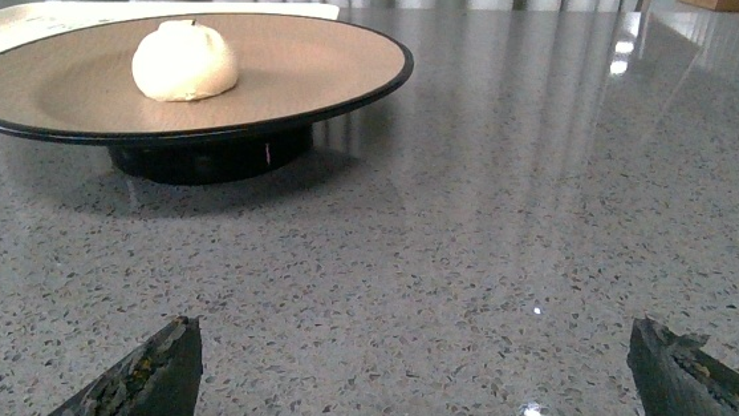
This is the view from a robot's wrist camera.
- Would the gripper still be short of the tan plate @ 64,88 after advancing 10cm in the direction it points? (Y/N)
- Y
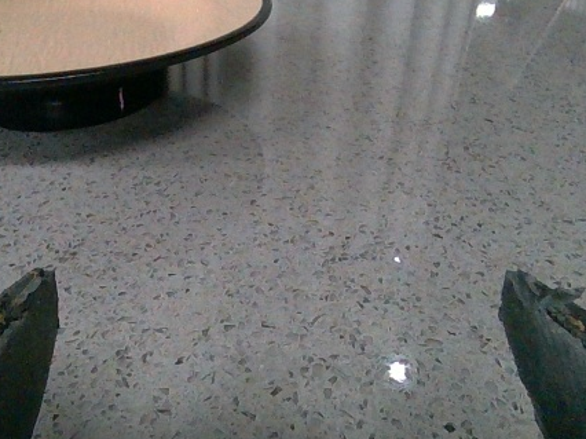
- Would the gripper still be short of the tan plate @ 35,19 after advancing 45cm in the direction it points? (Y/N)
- N
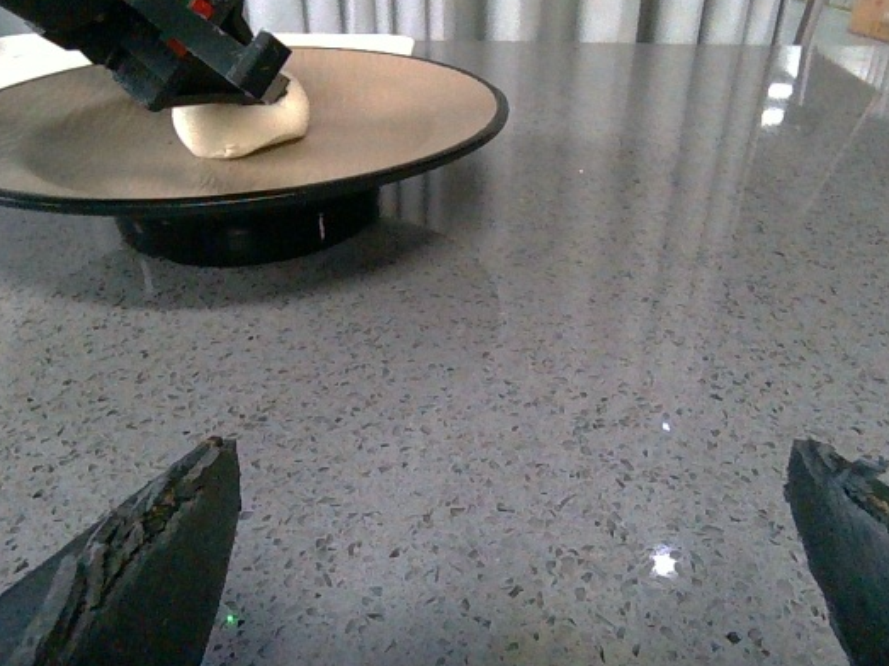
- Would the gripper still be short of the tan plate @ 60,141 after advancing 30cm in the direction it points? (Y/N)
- N
